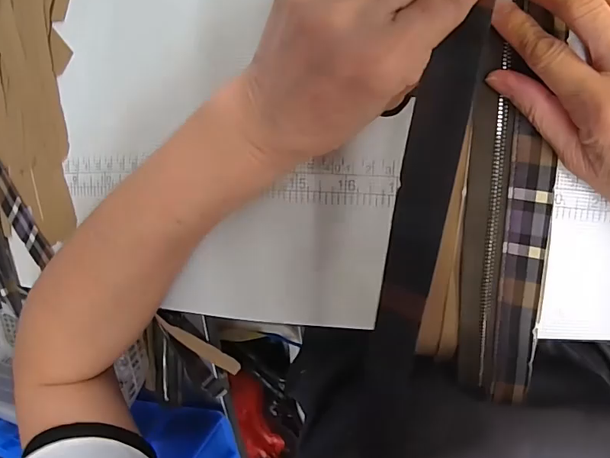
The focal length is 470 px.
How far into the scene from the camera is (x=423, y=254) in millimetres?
185

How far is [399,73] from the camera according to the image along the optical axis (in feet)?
0.488

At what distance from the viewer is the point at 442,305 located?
0.228 m

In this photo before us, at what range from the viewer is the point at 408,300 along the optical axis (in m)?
0.194

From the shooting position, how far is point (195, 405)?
60.8 cm

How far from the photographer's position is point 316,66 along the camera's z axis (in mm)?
158

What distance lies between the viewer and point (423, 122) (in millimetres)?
175

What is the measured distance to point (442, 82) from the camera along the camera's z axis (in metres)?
0.169

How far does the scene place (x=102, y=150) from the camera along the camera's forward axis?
0.269m
